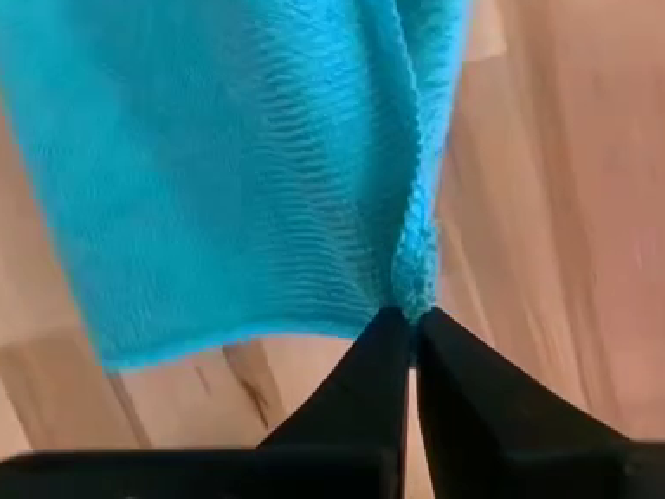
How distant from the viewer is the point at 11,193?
16.8cm

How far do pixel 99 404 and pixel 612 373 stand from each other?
15.6 cm

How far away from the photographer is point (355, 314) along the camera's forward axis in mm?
146

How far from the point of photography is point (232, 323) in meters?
0.16

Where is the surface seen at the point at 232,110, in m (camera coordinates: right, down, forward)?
(-0.026, -0.036, 0.146)

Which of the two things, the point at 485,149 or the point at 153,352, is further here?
the point at 153,352

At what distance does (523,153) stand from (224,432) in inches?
4.81

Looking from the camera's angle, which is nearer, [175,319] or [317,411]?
[317,411]

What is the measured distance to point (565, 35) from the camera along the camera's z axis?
0.14 m

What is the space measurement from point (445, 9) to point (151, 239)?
0.10 m

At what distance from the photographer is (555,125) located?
0.14 m

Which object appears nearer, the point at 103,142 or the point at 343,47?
the point at 343,47

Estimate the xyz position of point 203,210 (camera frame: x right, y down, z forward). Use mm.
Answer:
(-35, -11, 156)

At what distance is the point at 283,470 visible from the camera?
35 mm

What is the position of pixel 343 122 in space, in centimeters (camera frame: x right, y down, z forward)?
(0.3, -3.0, 13.4)

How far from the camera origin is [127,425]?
0.18 m

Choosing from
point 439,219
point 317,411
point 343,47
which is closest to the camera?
point 317,411

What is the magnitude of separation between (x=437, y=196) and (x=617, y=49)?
0.06 metres

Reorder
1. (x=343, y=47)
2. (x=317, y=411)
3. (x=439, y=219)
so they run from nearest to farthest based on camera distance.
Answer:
(x=317, y=411)
(x=343, y=47)
(x=439, y=219)

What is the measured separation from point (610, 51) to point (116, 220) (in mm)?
139

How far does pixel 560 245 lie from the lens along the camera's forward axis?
0.494ft

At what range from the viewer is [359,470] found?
0.115 feet
